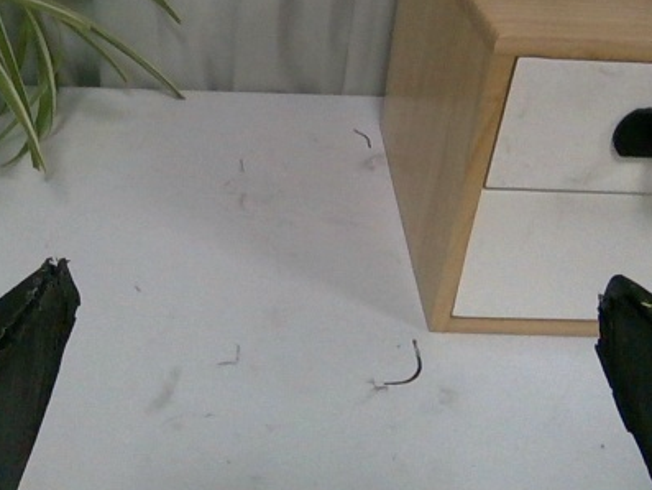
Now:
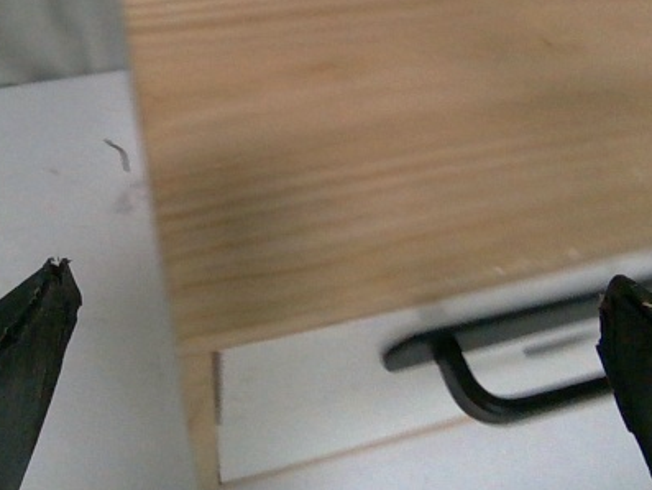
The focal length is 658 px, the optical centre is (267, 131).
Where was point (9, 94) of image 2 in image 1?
[281, 96]
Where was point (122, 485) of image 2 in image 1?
[366, 316]
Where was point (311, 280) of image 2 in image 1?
[575, 36]
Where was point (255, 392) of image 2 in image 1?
[523, 132]
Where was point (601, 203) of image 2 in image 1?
out of view
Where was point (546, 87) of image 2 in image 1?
out of view
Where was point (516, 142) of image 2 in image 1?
out of view
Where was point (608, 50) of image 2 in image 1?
out of view
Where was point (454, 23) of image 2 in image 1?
out of view
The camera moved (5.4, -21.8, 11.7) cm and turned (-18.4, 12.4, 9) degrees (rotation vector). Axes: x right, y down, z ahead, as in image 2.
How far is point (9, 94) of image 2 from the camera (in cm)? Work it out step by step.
Same point in image 1: (281, 96)
Lens distortion: small
Without the rotation = (281, 96) rotated by (18.4, -12.4, -9) degrees = (108, -121)
Parallax in y = -121 - 94 = -215 px
Pixels from centre = -121 - 131 = -252 px
Depth = (focal length × move down - pixels from centre × move ahead) / parallax = (658 × (-21.8) - (-252) × 11.7) / (-215) = (-14344.4 - (-2948.4)) / (-215) = -11396 / (-215) = 53.0 cm
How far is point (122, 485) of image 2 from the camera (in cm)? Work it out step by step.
Same point in image 1: (366, 316)
Lens distortion: small
Without the rotation = (366, 316) rotated by (18.4, -12.4, -9) degrees = (231, 93)
Parallax in y = 93 - 485 = -392 px
Pixels from centre = 93 - 131 = -38 px
Depth = (focal length × move down - pixels from centre × move ahead) / parallax = (658 × (-21.8) - (-38) × 11.7) / (-392) = (-14344.4 - (-444.6)) / (-392) = -13899.8 / (-392) = 35.5 cm
